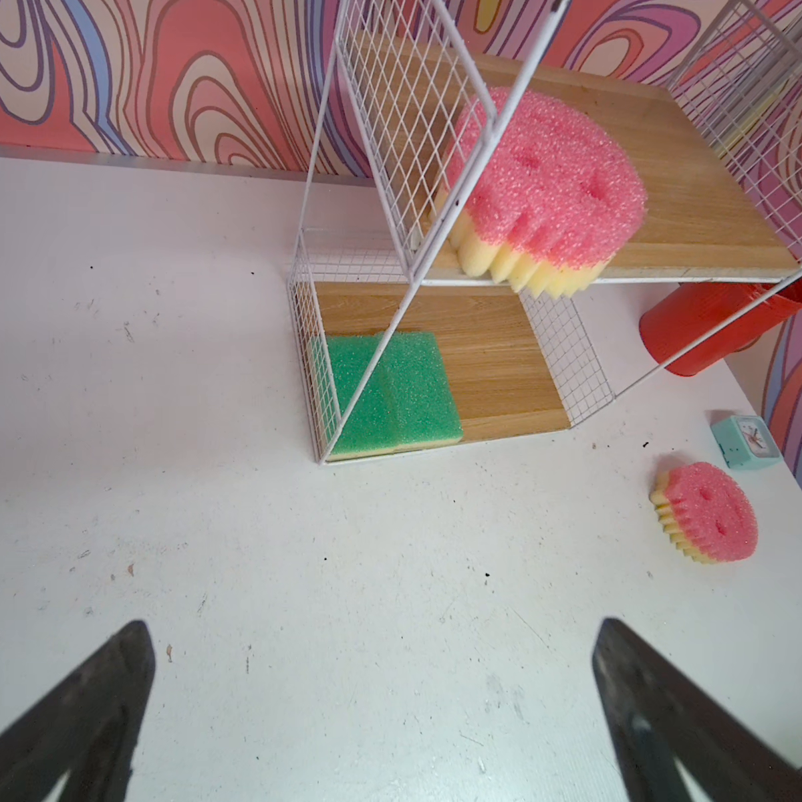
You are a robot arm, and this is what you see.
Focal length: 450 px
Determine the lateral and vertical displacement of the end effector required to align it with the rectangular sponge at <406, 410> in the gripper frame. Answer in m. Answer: Right by 0.034 m / down by 0.119 m
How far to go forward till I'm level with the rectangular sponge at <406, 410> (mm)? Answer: Roughly 313 mm
